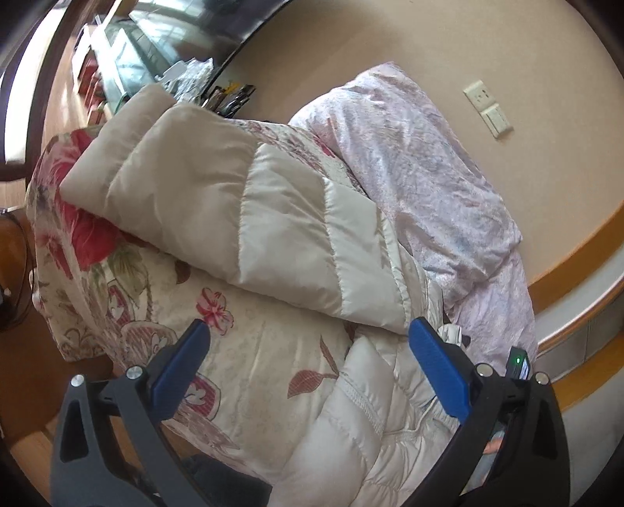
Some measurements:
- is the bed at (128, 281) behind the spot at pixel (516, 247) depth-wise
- nope
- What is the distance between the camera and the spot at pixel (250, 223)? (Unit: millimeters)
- Approximately 178 mm.
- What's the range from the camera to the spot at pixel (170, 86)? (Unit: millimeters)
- That's 517 mm.
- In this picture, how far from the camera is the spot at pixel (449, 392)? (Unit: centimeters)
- It's 6.7 cm away.
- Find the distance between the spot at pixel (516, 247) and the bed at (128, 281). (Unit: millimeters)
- Looks like 869 mm.
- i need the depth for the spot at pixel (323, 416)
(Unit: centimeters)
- Approximately 14.3 cm.
